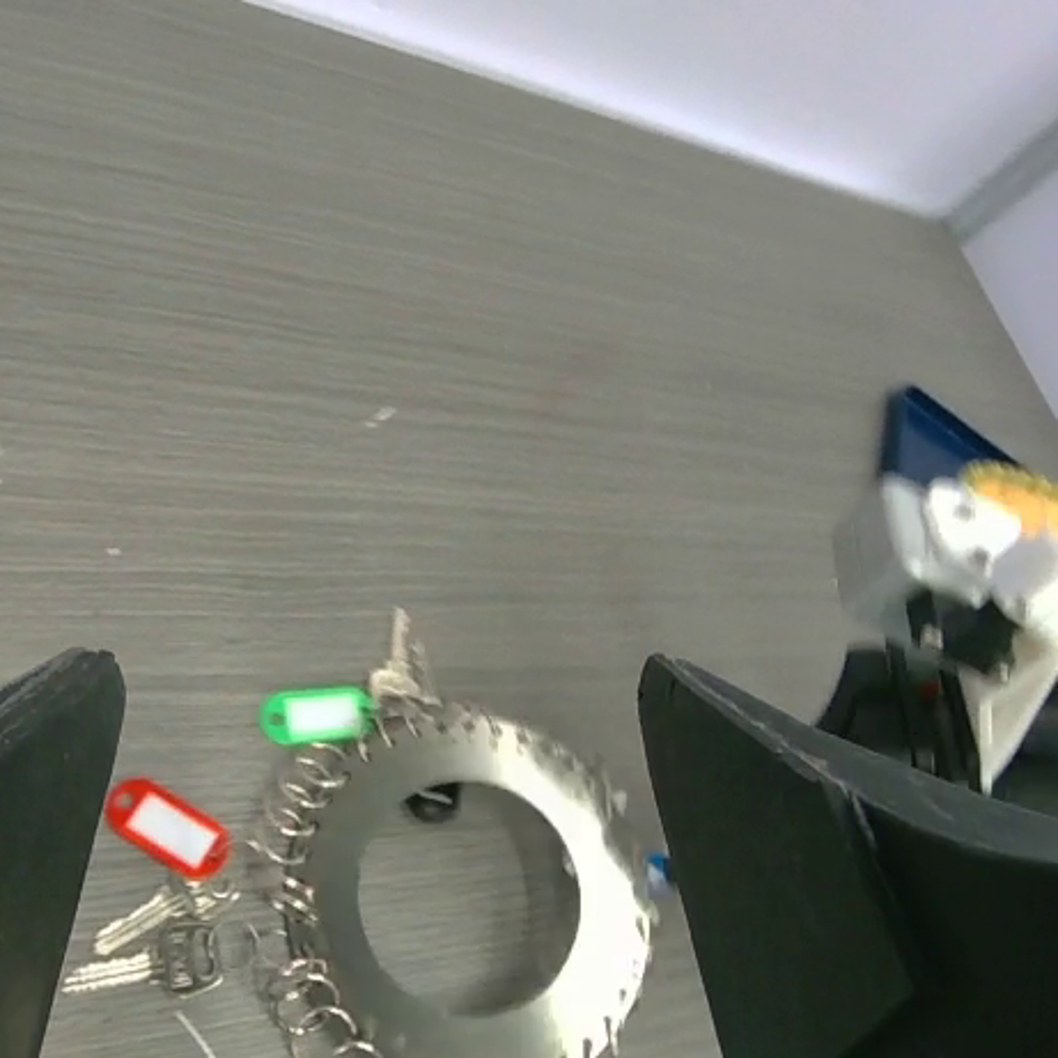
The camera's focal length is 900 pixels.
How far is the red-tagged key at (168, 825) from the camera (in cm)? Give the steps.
Real size ≈ 2.1 cm
Edges: (152, 853), (184, 801)
Apparent size = √((184 − 152)² + (853 − 801)²) = 61 px
Distance from the camera = focal length × real size / apparent size = 900 × 2.1 / 61 = 31.0 cm
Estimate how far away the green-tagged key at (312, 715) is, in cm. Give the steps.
Real size ≈ 4.7 cm
Edges: (263, 721), (372, 709)
Apparent size = √((372 − 263)² + (721 − 709)²) = 110 px
Distance from the camera = focal length × real size / apparent size = 900 × 4.7 / 110 = 38.5 cm
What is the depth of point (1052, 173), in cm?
84.3
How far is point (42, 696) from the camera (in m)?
0.120
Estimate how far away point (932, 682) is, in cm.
26.2
